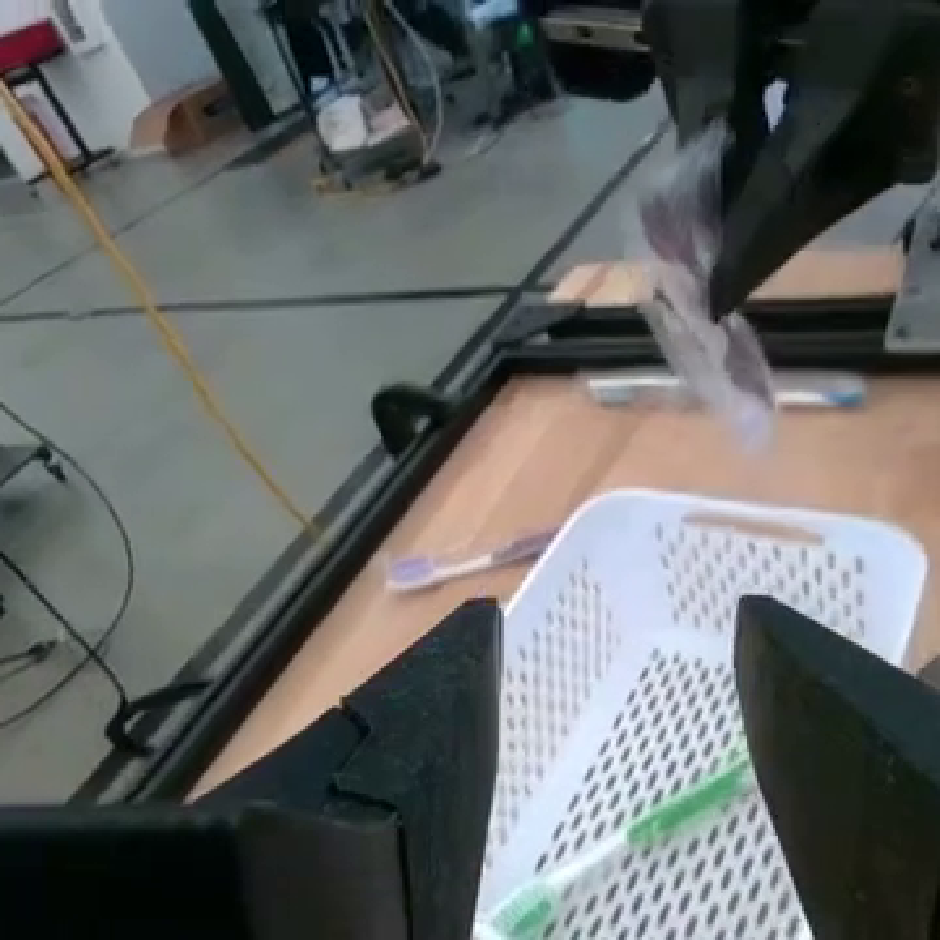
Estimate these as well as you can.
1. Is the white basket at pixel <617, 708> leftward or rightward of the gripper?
Right.
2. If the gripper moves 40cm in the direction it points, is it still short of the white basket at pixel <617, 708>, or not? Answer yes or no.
No.
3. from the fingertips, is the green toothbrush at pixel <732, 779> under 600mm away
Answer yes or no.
Yes.
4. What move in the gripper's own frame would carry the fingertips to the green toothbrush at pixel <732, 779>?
6.8cm right, 17.1cm down, 17.8cm forward.
